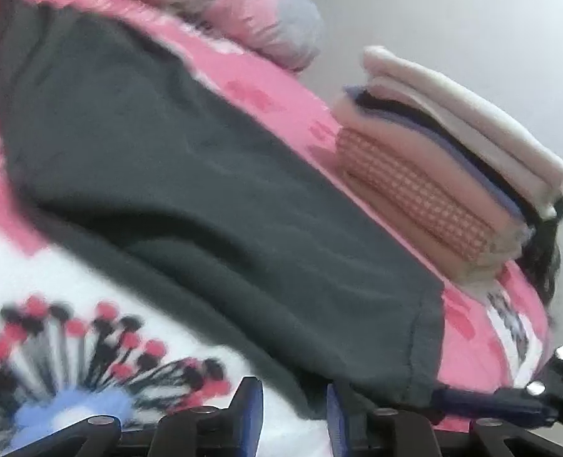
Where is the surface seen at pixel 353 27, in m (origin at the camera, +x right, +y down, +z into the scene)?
(0.298, -0.863, 1.858)

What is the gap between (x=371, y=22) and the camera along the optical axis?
1808 millimetres

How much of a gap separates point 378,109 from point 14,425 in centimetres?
55.9

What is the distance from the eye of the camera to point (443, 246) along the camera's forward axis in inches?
22.38

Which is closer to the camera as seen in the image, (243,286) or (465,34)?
(243,286)

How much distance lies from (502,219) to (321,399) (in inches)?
15.65

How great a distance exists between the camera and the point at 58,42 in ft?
1.104

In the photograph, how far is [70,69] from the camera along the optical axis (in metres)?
0.325

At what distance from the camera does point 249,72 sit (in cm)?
85.5

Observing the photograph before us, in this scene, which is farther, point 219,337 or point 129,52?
point 129,52

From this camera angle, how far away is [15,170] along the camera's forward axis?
0.212 m

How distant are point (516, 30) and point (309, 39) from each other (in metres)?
0.838

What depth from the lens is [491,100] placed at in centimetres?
147.1

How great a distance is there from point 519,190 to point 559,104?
1.116 metres

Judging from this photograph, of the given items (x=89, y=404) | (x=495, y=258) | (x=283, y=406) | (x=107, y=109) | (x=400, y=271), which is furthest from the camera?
(x=495, y=258)

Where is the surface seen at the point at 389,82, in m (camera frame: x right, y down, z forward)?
(0.136, -0.190, 0.571)

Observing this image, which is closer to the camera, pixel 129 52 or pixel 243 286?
pixel 243 286

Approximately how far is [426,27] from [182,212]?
5.660 ft

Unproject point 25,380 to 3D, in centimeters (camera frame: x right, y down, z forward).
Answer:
(-8.5, 4.8, 13.3)

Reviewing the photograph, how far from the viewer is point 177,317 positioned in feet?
0.665

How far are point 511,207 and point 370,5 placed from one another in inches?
63.89

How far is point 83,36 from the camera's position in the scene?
14.86 inches

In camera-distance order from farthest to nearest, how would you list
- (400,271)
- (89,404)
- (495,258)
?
(495,258) > (400,271) > (89,404)
